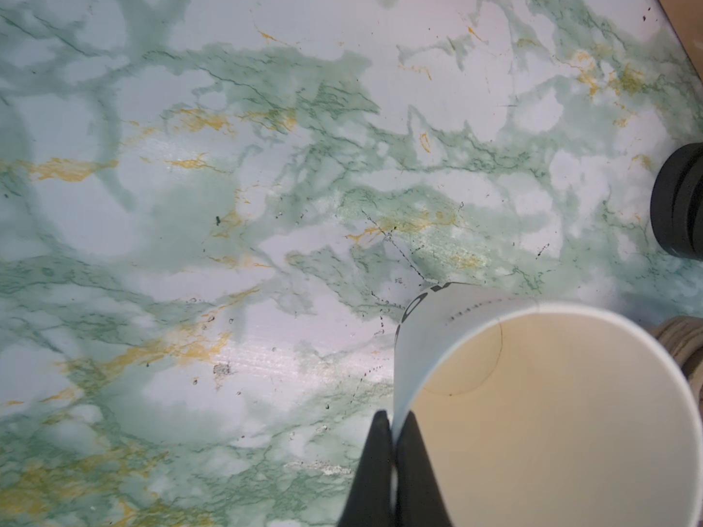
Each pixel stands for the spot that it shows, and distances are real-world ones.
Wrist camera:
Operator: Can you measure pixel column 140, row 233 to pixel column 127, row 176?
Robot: 2.8 centimeters or so.
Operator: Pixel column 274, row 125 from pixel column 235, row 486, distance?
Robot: About 21.2 centimeters, straight-line.
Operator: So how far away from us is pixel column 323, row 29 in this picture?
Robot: Maybe 18.1 centimeters.
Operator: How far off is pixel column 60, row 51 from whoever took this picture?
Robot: 17.1 centimeters.
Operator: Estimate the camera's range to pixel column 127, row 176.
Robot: 18.5 centimeters.
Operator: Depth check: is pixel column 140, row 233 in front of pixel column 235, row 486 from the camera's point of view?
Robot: Yep.
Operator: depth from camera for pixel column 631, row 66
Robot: Close to 20.8 centimeters.
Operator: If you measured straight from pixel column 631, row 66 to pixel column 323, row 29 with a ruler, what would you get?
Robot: Best guess: 22.4 centimeters.
